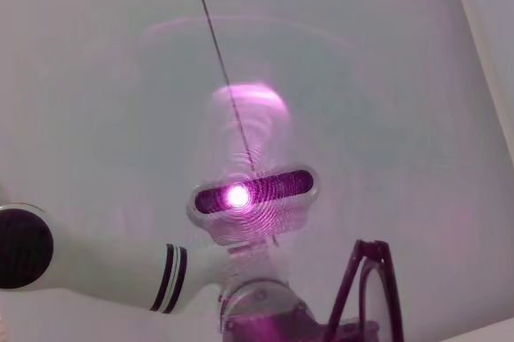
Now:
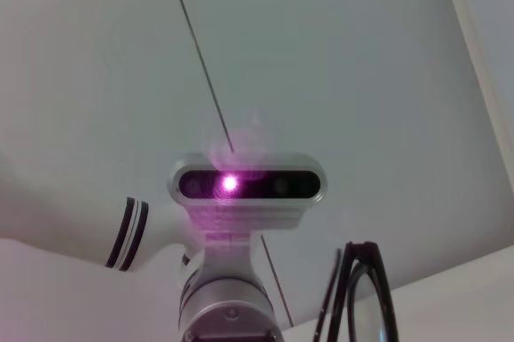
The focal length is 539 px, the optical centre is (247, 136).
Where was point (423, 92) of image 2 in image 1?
[451, 151]
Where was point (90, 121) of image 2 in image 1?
[129, 167]
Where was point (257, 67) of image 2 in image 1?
[289, 121]
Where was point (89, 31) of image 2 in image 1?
[133, 82]
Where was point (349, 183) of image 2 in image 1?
[375, 238]
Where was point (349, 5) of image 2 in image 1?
[380, 65]
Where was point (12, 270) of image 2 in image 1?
[46, 307]
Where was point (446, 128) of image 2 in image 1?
[473, 187]
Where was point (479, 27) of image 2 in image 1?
[508, 90]
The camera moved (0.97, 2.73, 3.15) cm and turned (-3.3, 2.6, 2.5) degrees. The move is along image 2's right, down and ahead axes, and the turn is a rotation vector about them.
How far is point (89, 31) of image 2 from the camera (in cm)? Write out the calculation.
Same point in image 1: (133, 82)
Lens distortion: small
With the camera's turn undone = (133, 82) rotated by (3.3, -2.6, -2.5) degrees = (103, 55)
Disparity in y = 55 − 31 = 24 px
Pixels from centre = 55 − 136 = -81 px
Depth = (focal length × move down − pixels from centre × move ahead) ÷ disparity = (539 × 2.73 − (-81) × 3.15) ÷ 24 = (1471.47 − (-255.15)) ÷ 24 = 1726.62 ÷ 24 = 71.9 cm
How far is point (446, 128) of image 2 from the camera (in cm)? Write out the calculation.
Same point in image 1: (473, 187)
Lens distortion: small
With the camera's turn undone = (473, 187) rotated by (3.3, -2.6, -2.5) degrees = (445, 146)
Disparity in y = 146 − 128 = 18 px
Pixels from centre = 146 − 136 = 10 px
Depth = (focal length × move down − pixels from centre × move ahead) ÷ disparity = (539 × 2.73 − 10 × 3.15) ÷ 18 = (1471.47 − 31.5) ÷ 18 = 1439.97 ÷ 18 = 80.0 cm
